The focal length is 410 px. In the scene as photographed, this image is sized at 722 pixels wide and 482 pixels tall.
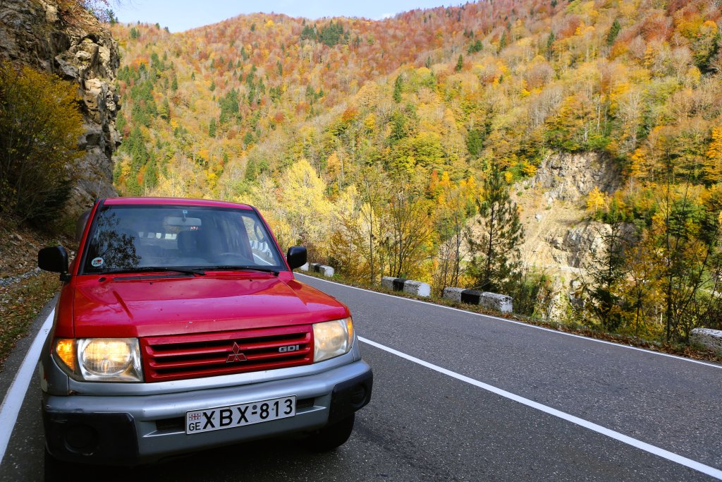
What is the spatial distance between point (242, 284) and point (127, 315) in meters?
0.80

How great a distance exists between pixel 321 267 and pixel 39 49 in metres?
19.5

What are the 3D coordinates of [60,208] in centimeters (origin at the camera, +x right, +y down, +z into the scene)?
(-1528, -165, 2070)

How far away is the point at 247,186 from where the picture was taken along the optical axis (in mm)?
73000

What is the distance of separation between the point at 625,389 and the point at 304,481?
379 centimetres

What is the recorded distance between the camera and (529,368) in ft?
16.6

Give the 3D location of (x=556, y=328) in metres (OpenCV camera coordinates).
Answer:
(3.98, 1.78, 8.29)

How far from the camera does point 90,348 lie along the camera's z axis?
6.62 ft

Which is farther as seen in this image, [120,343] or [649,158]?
[649,158]

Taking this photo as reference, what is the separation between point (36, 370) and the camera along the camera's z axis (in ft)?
14.8

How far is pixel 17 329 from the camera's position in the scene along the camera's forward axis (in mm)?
6461

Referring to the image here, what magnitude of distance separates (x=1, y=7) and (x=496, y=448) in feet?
86.8

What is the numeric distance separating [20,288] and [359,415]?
1073 cm

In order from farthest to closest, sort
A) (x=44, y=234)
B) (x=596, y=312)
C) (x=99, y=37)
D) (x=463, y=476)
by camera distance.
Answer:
(x=99, y=37) > (x=44, y=234) > (x=596, y=312) > (x=463, y=476)

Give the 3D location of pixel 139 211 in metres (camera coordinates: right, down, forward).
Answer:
(-1.80, -0.24, 3.32)

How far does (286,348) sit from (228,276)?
0.91m

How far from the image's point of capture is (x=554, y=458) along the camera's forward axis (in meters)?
2.92

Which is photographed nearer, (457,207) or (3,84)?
(3,84)

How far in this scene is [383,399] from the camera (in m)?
3.90

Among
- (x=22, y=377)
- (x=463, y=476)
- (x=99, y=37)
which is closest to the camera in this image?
(x=463, y=476)

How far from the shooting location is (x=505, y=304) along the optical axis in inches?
403

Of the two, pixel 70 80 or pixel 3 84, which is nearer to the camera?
pixel 3 84

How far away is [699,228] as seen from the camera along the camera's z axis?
37.9 feet
